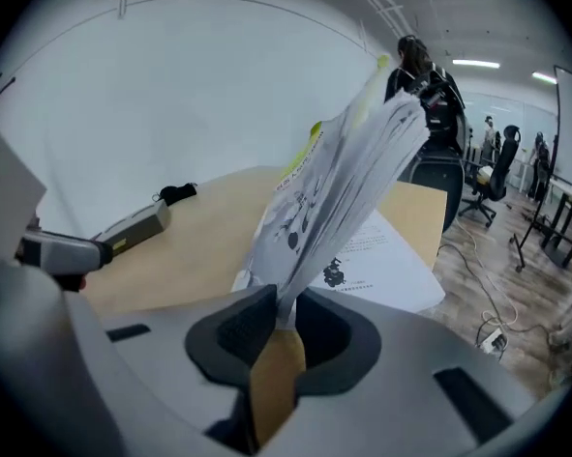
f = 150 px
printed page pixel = x=391, y=254
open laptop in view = no
